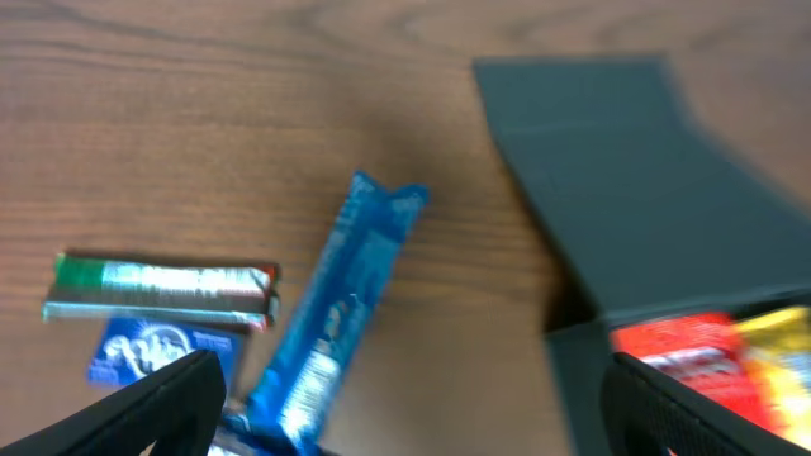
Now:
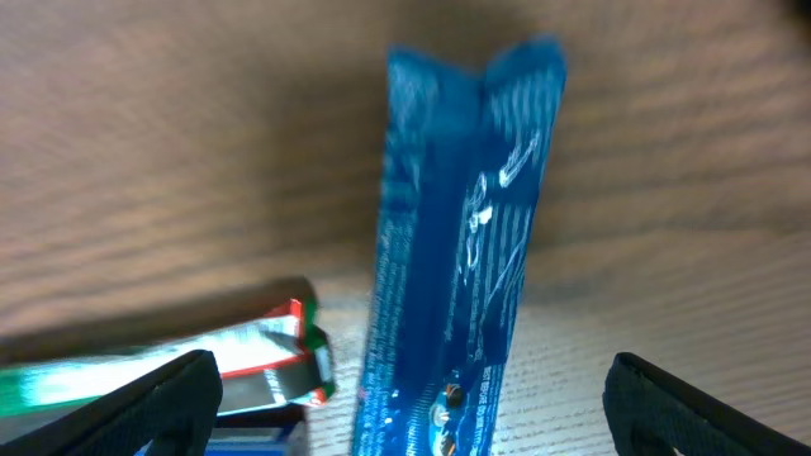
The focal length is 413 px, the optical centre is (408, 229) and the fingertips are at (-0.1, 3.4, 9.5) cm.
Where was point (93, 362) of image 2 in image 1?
[141, 266]
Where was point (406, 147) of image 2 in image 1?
[352, 204]
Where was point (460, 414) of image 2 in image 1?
[344, 318]
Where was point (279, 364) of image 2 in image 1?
[252, 297]
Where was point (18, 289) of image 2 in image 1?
[105, 226]
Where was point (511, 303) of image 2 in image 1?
[380, 280]
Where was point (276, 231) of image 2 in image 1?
[271, 235]
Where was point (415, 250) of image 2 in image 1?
[344, 244]
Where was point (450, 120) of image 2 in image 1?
[374, 201]
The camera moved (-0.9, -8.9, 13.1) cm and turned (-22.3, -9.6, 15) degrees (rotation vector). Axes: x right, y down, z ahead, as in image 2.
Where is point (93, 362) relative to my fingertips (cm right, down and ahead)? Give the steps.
Match in image 1: (141, 266)
Lens distortion: small
Without the rotation = (141, 266) rotated by (22.3, 9.6, -15) degrees = (225, 163)
Parallax in y = 163 - 362 = -199 px
Pixels from centre = 163 - 229 = -66 px
Depth = (focal length × move down - pixels from centre × move ahead) / parallax = (413 × (-8.9) - (-66) × 13.1) / (-199) = (-3675.7 - (-864.6)) / (-199) = -2811.1 / (-199) = 14.1 cm
Right of the camera ≈ -10.9 cm
Down from the camera ≈ 4.7 cm
Offset = (right, down, depth) - fingertips = (-10.9, 4.7, 14.1) - (-0.1, 3.4, 9.5) = (-10.8, 1.3, 4.6) cm
If I closed now, would that point be between the fingertips? no
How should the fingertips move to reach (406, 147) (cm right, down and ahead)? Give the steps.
Match in image 1: (352, 204)
Lens distortion: small
Without the rotation = (352, 204) rotated by (22.3, 9.6, -15) degrees = (392, 41)
Parallax in y = 41 - 147 = -106 px
Pixels from centre = 41 - 229 = -188 px
Depth = (focal length × move down - pixels from centre × move ahead) / parallax = (413 × (-8.9) - (-188) × 13.1) / (-106) = (-3675.7 - (-2462.8)) / (-106) = -1212.9 / (-106) = 11.4 cm
Right of the camera = (x - centre x) × depth / focal length = (406 - 408) × 11.4 / 413 = -0.1 cm
Down from the camera = (y - centre y) × depth / focal length = (147 - 229) × 11.4 / 413 = -2.3 cm
Offset = (right, down, depth) - fingertips = (-0.1, -2.3, 11.4) - (-0.1, 3.4, 9.5) = (0.0, -5.7, 1.9) cm
If I closed now, would that point be between the fingertips? no
